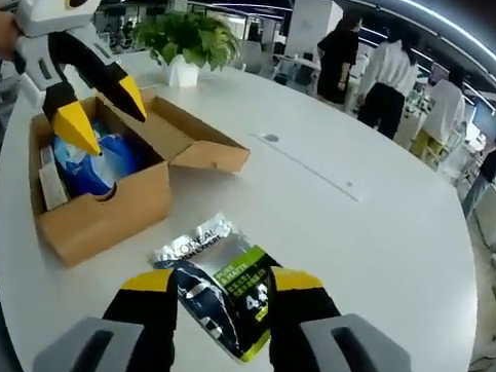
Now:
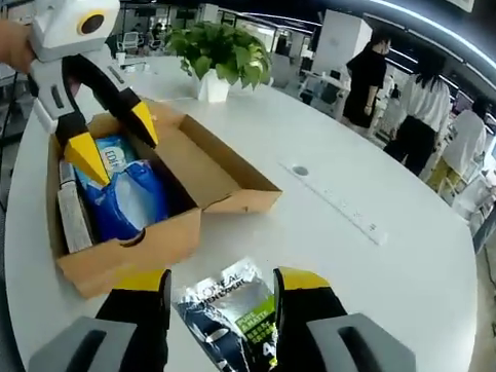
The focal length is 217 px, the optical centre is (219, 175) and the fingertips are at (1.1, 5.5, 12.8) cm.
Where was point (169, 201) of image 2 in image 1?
[139, 164]
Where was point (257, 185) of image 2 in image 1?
[221, 141]
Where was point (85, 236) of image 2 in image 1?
[64, 201]
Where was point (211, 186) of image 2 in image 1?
[176, 145]
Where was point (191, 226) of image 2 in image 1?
[161, 183]
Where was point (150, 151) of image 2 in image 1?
[122, 125]
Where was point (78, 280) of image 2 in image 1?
[57, 241]
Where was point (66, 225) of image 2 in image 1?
[47, 196]
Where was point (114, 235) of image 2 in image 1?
[88, 192]
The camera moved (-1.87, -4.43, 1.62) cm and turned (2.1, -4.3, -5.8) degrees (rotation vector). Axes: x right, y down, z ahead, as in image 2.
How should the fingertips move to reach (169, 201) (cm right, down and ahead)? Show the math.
Same point in image 1: (139, 164)
Lens distortion: small
Corrected for the turn = (139, 164) rotated by (-2.1, 4.3, 5.8) degrees = (158, 165)
Disparity in y = 165 - 201 = -36 px
Pixels from centre = 165 - 175 = -10 px
Depth = (focal length * move down - pixels from centre * move ahead) / disparity = (217 * (-4.43) - (-10) * 1.62) / (-36) = (-961.31 - (-16.2)) / (-36) = -945.11 / (-36) = 26.3 cm
Right of the camera ≈ -6.2 cm
Down from the camera ≈ 3.2 cm
Offset = (right, down, depth) - fingertips = (-6.2, 3.2, 26.3) - (1.1, 5.5, 12.8) = (-7.3, -2.3, 13.5) cm
Would closing now pinch that exact spot? no
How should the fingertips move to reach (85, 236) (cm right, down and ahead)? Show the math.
Same point in image 1: (64, 201)
Lens distortion: too large to triangulate
Depth ≈ 18.7 cm
Right of the camera ≈ -13.8 cm
Down from the camera ≈ 6.3 cm
Offset = (right, down, depth) - fingertips = (-13.8, 6.3, 18.7) - (1.1, 5.5, 12.8) = (-14.9, 0.8, 5.9) cm
Would closing now pinch that exact spot? no
